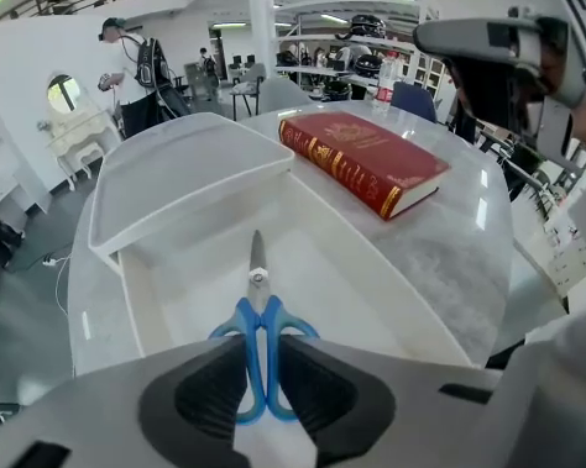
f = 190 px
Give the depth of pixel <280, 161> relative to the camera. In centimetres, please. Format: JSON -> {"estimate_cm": 16.6}
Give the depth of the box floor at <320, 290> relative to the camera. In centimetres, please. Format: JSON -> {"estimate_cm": 16.9}
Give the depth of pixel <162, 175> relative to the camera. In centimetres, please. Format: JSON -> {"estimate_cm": 14.9}
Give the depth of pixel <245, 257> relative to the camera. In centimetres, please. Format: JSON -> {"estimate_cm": 18.0}
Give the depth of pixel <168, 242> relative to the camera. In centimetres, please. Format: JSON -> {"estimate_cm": 14.9}
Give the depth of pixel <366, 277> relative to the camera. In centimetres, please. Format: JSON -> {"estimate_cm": 15.1}
